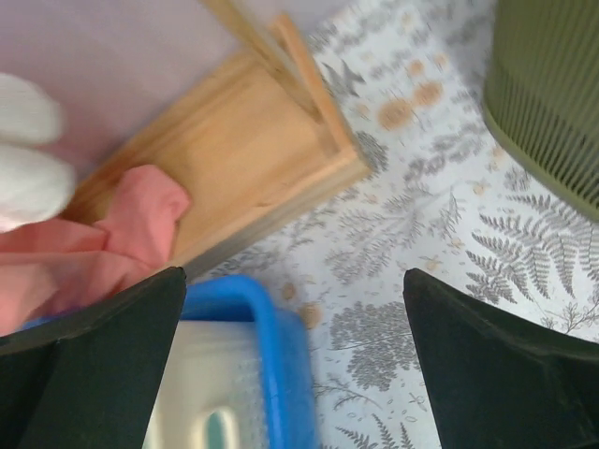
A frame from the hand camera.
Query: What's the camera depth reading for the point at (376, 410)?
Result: 14.3 inches.
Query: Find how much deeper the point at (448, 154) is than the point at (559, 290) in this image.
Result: 2.6 inches.
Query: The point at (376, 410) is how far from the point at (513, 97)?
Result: 12.2 inches.
